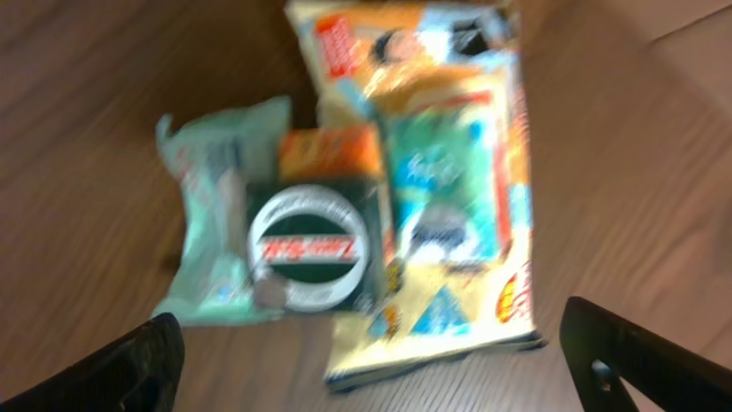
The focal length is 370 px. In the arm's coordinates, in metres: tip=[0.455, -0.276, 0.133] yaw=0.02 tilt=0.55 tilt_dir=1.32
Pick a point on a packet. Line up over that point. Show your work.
Packet: pixel (220, 153)
Going straight down, the gripper lands at: (335, 295)
Offset right in the picture ≈ -0.058 m
Offset up in the picture ≈ 0.068 m
Picture right, in the arm's axes = (cos(yaw), sin(yaw)) = (cos(0.02), sin(0.02)) = (1.000, 0.020)
Picture up, in the arm's axes = (-sin(yaw), cos(yaw)) = (-0.020, 1.000)
Move = offset right * picture right + offset up * picture up = -0.058 * (1.000, 0.020) + 0.068 * (-0.020, 1.000) = (-0.059, 0.067) m
Goal = tip + move = (0.455, -0.276) + (-0.059, 0.067) = (0.396, -0.209) m
Length of the move = sqrt((-0.059)^2 + 0.067^2) = 0.089 m
Lined up before the move (within 0.02 m)? 0.089 >= 0.02, so no
